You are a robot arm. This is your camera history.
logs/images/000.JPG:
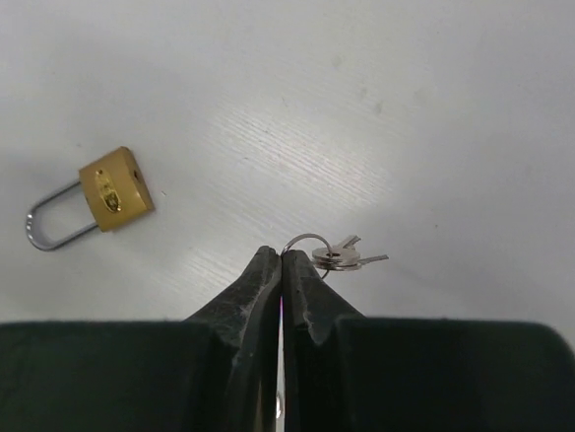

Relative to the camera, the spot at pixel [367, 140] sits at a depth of 28.2 cm.
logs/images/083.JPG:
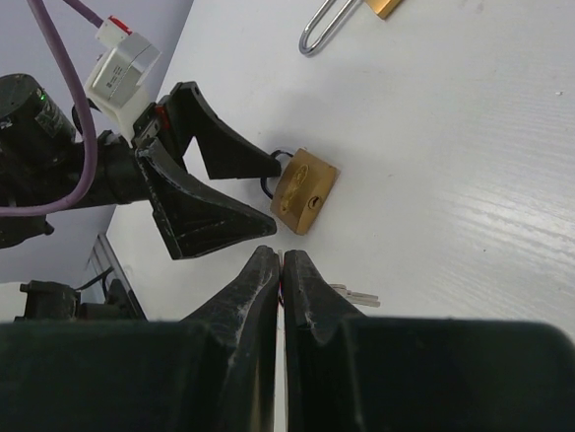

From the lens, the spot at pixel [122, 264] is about 68.5 cm away.
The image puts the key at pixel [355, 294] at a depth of 29.1 cm.
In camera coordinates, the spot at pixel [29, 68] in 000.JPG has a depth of 33.7 cm.
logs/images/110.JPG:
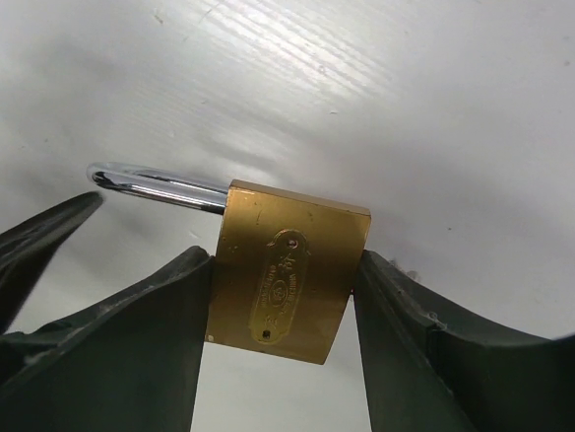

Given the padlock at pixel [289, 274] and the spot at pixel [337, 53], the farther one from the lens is the spot at pixel [337, 53].
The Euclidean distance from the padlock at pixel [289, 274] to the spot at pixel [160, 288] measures 5.4 cm.
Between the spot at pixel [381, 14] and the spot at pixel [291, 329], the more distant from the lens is the spot at pixel [381, 14].
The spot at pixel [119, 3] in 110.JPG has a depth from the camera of 20.8 cm.
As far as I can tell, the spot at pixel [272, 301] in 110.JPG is 14.2 cm from the camera.
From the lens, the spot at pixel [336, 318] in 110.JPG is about 14.4 cm away.
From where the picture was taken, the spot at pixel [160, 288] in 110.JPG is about 9.5 cm away.
